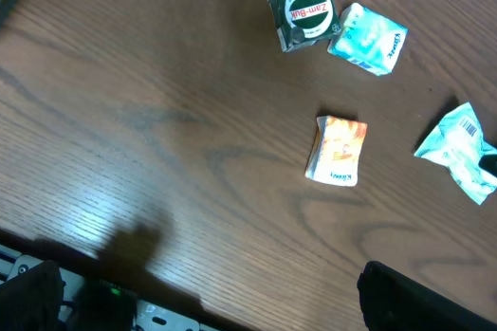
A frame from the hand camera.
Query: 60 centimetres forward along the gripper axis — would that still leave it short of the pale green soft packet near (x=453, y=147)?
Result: No
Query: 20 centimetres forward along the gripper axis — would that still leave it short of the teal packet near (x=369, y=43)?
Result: Yes
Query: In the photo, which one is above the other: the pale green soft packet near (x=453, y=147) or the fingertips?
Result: The pale green soft packet near (x=453, y=147)
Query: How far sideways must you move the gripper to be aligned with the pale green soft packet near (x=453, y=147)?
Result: Right by 30.9 centimetres
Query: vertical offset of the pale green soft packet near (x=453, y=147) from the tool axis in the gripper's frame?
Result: Down by 6.9 centimetres
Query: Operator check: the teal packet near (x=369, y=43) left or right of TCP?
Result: Right
